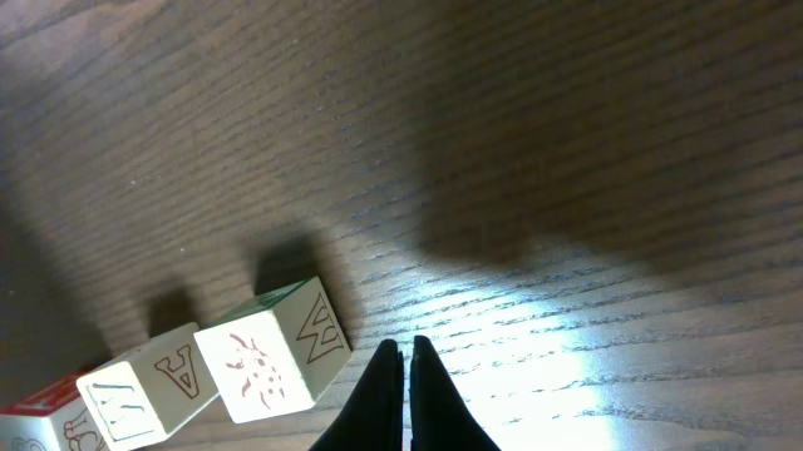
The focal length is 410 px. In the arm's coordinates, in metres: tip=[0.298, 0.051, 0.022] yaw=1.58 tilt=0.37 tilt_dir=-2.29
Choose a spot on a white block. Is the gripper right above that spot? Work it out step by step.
White block: pixel (45, 424)
Going straight down, the gripper lands at: (428, 317)
Offset right in the image ≈ -0.136 m
Offset up in the image ≈ -0.049 m
Image right, in the arm's axes = (cos(yaw), sin(yaw)) = (cos(1.58), sin(1.58)) = (-0.009, 1.000)
Image up, in the arm's axes = (-sin(yaw), cos(yaw)) = (-1.000, -0.009)
Move = offset right × image right + offset up × image up = -0.136 × (-0.009, 1.000) + (-0.049) × (-1.000, -0.009) = (0.050, -0.136) m
New position = tip + move = (0.298, 0.051) + (0.050, -0.136) = (0.348, -0.085) m
Distance to move = √(0.050² + (-0.136)²) = 0.145 m
Lined up (within 0.02 m)? 0.145 ≥ 0.02, so no
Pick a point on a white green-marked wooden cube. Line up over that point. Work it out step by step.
White green-marked wooden cube: pixel (274, 346)
Going straight down, the gripper lands at: (428, 317)
Offset right in the image ≈ -0.036 m
Offset up in the image ≈ -0.001 m
Image right, in the arm's axes = (cos(yaw), sin(yaw)) = (cos(1.58), sin(1.58)) = (-0.009, 1.000)
Image up, in the arm's axes = (-sin(yaw), cos(yaw)) = (-1.000, -0.009)
Move = offset right × image right + offset up × image up = -0.036 × (-0.009, 1.000) + (-0.001) × (-1.000, -0.009) = (0.001, -0.036) m
New position = tip + move = (0.298, 0.051) + (0.001, -0.036) = (0.299, 0.015) m
Distance to move = √(0.001² + (-0.036)²) = 0.036 m
Lined up before the move (within 0.02 m)? 0.036 ≥ 0.02, so no
